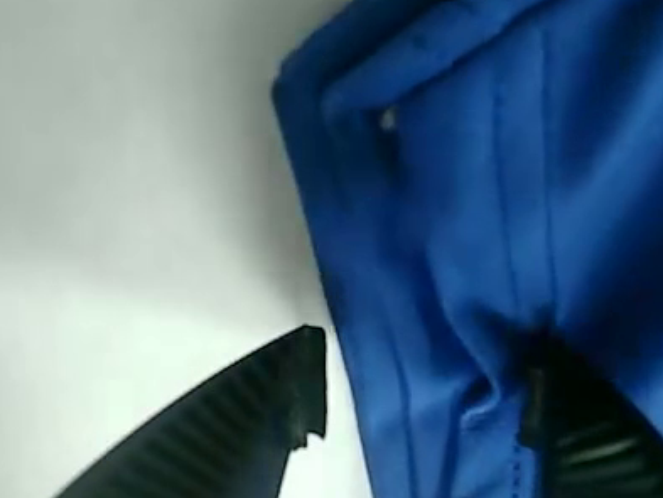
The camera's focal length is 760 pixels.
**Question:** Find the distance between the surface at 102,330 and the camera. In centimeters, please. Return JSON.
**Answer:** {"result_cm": 12.4}

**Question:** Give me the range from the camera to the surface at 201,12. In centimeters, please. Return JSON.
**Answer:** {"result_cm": 9.4}

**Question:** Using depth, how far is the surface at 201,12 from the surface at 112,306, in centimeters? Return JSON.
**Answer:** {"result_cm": 5.0}

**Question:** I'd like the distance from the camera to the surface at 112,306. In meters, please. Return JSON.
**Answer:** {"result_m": 0.121}

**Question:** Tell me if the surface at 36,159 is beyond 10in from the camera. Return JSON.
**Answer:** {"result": false}

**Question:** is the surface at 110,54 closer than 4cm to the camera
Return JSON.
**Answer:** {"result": false}

